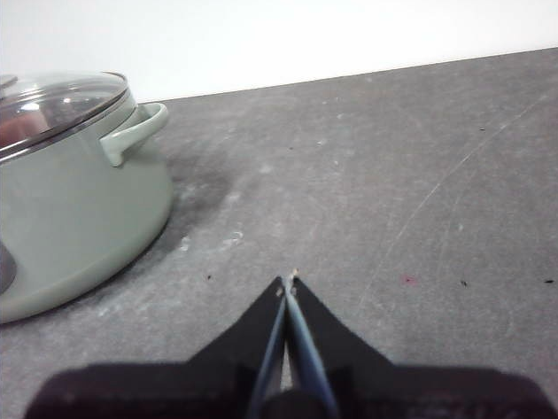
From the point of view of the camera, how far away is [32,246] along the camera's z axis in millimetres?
287

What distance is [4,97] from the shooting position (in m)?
0.391

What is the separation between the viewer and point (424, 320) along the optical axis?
10.21 inches

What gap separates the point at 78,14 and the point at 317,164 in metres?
0.607

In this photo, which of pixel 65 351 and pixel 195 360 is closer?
pixel 195 360

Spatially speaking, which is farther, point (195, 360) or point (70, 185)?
point (70, 185)

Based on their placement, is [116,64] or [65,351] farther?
[116,64]

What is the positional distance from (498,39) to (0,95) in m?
0.700

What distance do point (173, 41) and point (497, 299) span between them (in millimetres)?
716

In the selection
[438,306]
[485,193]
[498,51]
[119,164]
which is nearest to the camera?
[438,306]

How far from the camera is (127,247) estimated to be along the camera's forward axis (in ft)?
1.109

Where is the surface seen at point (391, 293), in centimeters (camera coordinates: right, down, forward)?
(8.0, 6.0, 28.3)

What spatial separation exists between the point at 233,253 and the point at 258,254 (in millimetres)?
24

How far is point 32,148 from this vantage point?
0.273 metres

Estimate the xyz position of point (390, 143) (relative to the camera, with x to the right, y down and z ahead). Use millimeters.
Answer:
(132, -78, 474)

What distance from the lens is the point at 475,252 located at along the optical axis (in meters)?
0.299

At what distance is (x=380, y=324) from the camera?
263 millimetres

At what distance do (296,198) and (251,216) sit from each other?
0.050 meters

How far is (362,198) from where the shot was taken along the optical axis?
15.32 inches

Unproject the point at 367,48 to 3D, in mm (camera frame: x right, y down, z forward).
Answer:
(155, -284, 702)

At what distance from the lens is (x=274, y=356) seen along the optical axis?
97 mm

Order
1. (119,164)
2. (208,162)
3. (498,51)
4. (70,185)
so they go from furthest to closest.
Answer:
(498,51)
(208,162)
(119,164)
(70,185)

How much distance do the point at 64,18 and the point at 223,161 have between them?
517 mm
